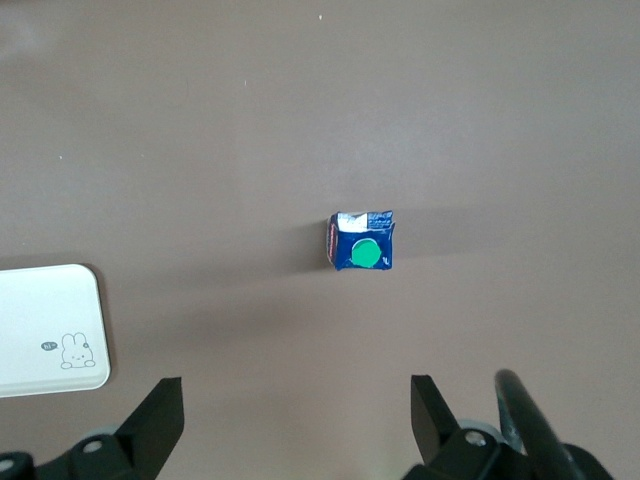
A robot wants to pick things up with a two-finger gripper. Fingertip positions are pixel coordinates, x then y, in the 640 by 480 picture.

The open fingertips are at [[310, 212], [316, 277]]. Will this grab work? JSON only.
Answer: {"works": false, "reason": "misses"}

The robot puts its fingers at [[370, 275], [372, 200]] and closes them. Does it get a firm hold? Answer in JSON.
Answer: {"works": true}

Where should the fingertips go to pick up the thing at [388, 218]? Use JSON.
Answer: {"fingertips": [[327, 239], [396, 238]]}

